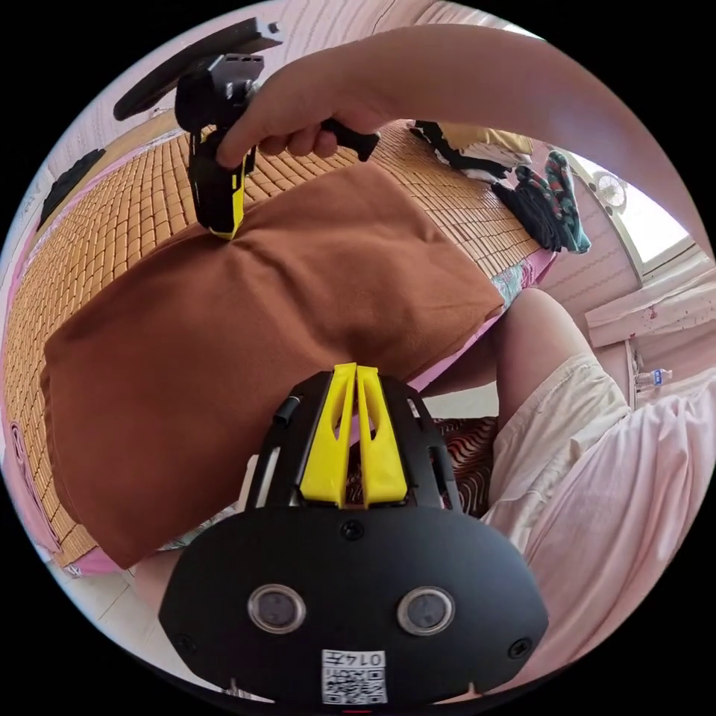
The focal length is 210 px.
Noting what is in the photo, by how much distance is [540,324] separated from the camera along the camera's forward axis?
0.314 metres

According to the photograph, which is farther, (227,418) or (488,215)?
(488,215)

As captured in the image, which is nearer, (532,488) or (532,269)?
(532,488)

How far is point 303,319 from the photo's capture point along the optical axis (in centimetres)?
20.7

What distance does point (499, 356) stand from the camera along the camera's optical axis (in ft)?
1.295

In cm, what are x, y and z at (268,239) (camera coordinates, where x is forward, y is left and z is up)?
(21.1, 11.2, 15.2)

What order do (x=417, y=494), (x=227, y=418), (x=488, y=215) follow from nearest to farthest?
1. (x=417, y=494)
2. (x=227, y=418)
3. (x=488, y=215)

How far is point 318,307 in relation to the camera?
0.211 meters

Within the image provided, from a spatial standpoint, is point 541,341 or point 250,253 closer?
point 250,253

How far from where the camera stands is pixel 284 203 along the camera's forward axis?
214 millimetres

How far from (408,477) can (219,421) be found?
0.179 metres

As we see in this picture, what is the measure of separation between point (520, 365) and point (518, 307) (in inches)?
6.20

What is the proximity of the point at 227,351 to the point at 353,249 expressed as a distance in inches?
7.07

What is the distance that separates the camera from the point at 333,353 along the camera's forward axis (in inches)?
8.31

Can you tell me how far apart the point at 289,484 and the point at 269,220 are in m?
0.284

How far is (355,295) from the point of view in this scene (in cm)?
22.1

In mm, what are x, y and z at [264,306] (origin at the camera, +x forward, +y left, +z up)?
(193, 97, 58)

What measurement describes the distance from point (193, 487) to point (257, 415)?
0.349ft

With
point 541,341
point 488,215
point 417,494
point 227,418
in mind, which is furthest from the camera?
point 488,215

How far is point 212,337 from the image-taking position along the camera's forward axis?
0.174m

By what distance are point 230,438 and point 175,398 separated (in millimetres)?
70

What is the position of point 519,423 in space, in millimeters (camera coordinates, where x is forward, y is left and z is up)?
(251, -234, -85)

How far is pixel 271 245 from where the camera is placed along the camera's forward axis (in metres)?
0.211
